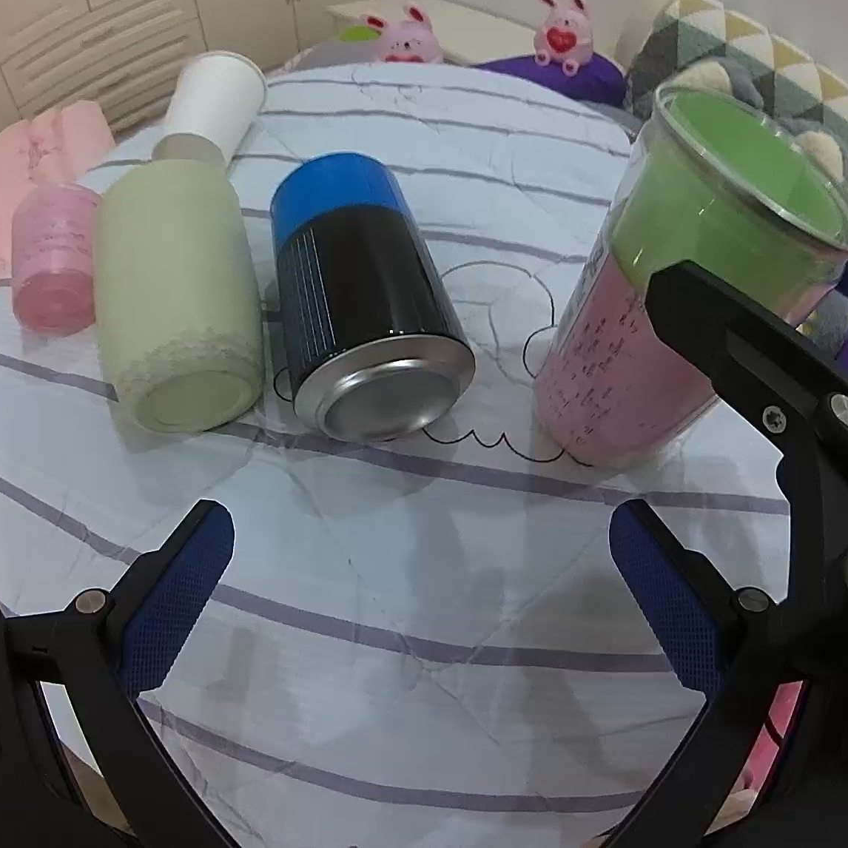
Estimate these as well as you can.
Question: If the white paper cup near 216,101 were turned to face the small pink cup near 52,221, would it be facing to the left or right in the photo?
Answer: left

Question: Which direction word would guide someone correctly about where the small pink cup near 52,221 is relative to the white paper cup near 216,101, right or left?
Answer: left

